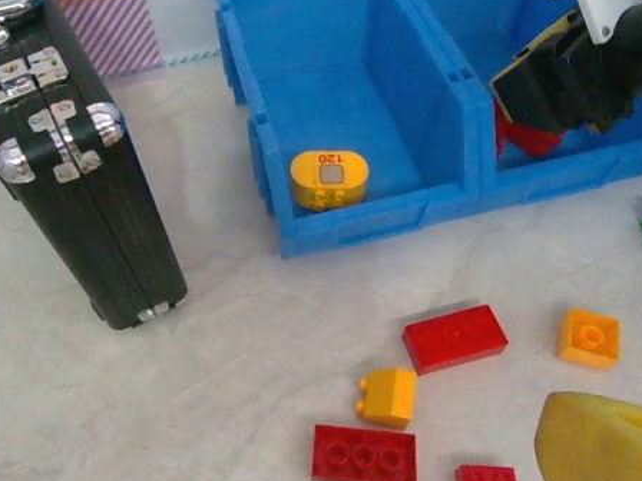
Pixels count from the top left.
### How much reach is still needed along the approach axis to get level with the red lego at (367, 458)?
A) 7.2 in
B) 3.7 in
A

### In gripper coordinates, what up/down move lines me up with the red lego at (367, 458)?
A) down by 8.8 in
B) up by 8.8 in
A

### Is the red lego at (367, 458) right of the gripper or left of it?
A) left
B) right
B

